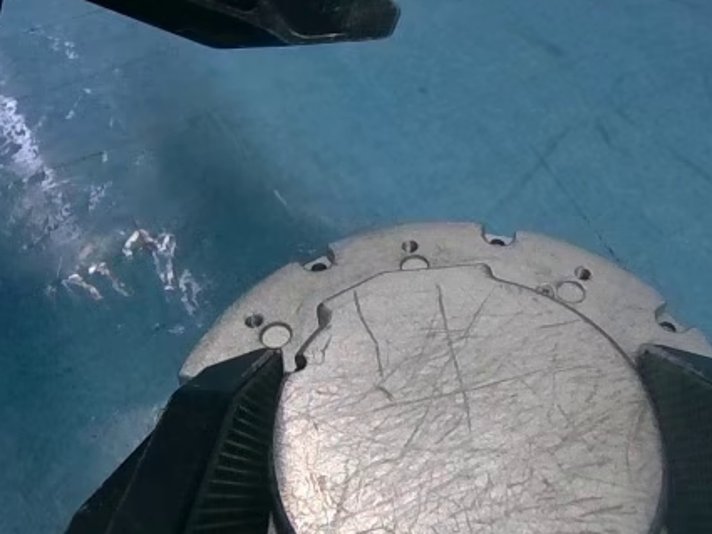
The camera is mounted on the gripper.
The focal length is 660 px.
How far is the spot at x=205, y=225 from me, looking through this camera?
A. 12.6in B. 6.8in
B

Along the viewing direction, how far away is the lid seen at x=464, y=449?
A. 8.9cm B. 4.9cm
A

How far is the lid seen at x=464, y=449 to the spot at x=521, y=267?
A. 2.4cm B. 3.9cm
B

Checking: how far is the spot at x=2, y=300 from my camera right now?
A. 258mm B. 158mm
B

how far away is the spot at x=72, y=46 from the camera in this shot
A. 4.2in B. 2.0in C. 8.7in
C

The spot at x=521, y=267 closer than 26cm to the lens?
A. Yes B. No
A

